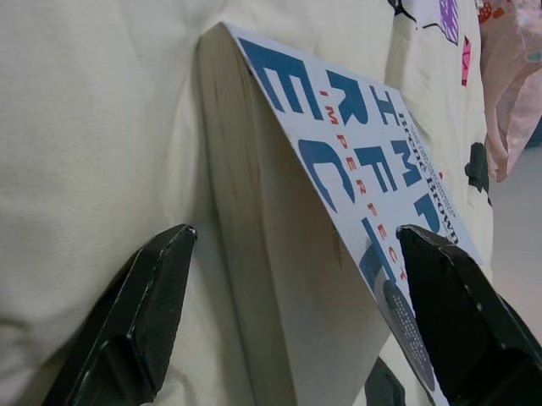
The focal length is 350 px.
I'd like the distance from the camera to the book at (x=339, y=220). In inches, please. Round it. Return JSON. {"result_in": 4}
Give an estimate of the distance between the book at (x=339, y=220) and the spot at (x=11, y=323). In inches, please. Round it. Return JSON. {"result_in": 3}
Say which is nearer to the lens: the spot at (x=11, y=323) or the spot at (x=218, y=68). Return JSON. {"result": "spot at (x=11, y=323)"}
What is the depth value of the spot at (x=151, y=238)? In inches, please. Round it. Return JSON. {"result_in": 4}
The spot at (x=387, y=288) and the spot at (x=444, y=268): which of them is farther from the lens? Return JSON. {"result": "spot at (x=387, y=288)"}
the camera and the spot at (x=41, y=219) less than 1.7 inches apart? Return JSON. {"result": false}
